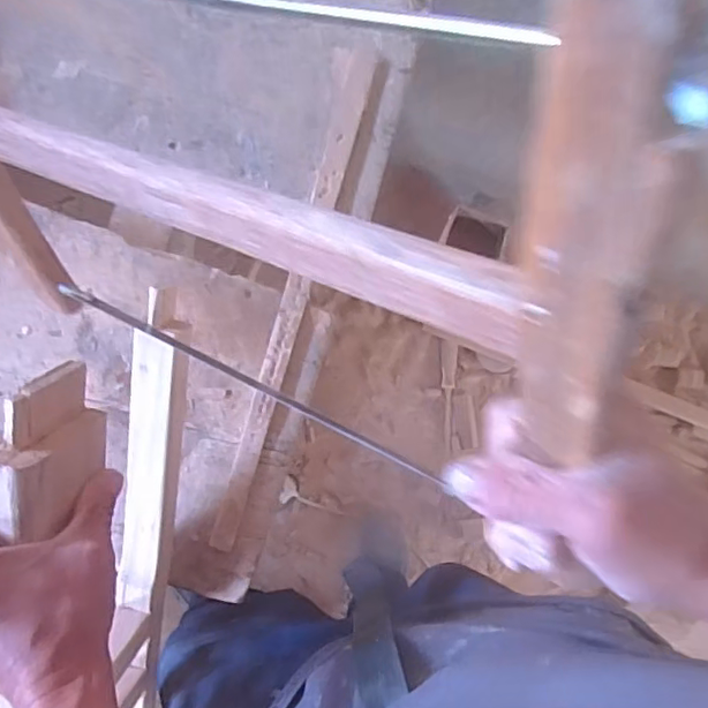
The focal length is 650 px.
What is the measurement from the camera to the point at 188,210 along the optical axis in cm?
31.2

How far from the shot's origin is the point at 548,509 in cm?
24.2

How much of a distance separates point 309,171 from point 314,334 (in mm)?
158

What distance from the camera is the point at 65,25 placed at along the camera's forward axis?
2.157ft

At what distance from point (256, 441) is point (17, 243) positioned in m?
0.25

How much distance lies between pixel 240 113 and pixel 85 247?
19.3 centimetres

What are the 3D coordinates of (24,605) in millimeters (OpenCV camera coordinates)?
(-171, 132, 331)

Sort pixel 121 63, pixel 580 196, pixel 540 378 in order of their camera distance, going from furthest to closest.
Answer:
pixel 121 63, pixel 540 378, pixel 580 196

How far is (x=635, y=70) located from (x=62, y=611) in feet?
1.15

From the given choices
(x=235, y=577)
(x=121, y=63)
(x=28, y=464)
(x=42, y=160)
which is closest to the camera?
(x=28, y=464)

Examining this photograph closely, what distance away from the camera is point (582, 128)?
6.38 inches

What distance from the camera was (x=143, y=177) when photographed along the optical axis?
1.071 feet

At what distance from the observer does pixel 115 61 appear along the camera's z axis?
2.174ft

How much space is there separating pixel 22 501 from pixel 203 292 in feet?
1.07

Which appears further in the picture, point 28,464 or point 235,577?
point 235,577

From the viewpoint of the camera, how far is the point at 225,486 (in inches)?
24.04

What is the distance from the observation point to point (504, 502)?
25.3 centimetres

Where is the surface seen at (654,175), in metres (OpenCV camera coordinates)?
(0.070, -0.040, 0.158)

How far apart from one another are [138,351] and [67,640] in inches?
8.72

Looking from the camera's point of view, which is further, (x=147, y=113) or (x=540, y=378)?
(x=147, y=113)

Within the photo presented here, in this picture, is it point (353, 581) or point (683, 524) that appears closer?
point (683, 524)

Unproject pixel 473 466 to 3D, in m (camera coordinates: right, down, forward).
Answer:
(0.049, 0.048, 0.264)

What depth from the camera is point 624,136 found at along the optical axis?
0.16 meters
